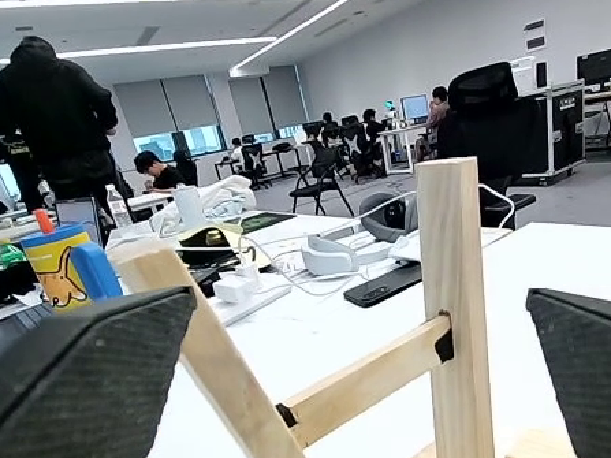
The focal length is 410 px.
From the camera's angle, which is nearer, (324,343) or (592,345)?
(592,345)

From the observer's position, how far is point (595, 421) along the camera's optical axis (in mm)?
62

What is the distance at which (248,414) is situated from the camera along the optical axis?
17.3 cm

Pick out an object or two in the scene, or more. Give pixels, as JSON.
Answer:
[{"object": "dark monitor", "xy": [607, 62]}]

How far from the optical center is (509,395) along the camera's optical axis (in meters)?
0.345

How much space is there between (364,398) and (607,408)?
16.6 centimetres

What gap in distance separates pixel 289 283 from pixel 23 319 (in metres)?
0.626

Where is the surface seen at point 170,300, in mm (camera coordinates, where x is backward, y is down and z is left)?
(-85, 14, 27)

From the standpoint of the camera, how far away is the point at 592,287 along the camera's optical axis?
487 mm

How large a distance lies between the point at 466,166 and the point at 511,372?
0.827ft

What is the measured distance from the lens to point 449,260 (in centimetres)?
23.9

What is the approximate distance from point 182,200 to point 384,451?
130.9cm

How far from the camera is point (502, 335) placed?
44.1cm

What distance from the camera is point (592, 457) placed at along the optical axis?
0.206ft

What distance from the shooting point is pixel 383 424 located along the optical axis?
35.6 centimetres

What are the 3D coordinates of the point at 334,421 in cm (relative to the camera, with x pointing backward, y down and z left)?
(-20.4, 9.9, -1.4)

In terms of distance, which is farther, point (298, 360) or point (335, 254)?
point (335, 254)

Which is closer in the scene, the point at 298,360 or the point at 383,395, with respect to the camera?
the point at 383,395
